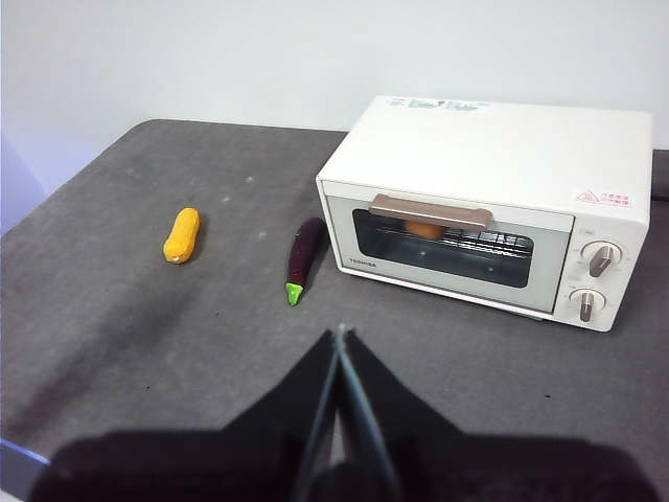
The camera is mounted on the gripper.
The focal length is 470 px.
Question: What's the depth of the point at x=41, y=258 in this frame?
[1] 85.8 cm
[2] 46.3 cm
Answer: 1

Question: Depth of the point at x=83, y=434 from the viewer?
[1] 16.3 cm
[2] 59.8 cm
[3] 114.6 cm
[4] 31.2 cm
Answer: 2

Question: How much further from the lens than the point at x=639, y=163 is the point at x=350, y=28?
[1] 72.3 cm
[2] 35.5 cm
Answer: 2

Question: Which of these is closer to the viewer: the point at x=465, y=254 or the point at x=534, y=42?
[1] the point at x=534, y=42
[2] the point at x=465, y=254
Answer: 2

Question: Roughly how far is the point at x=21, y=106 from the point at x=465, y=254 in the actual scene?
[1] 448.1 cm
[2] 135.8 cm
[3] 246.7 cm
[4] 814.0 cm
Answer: 2

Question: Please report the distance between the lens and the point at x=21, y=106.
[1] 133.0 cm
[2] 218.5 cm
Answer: 1

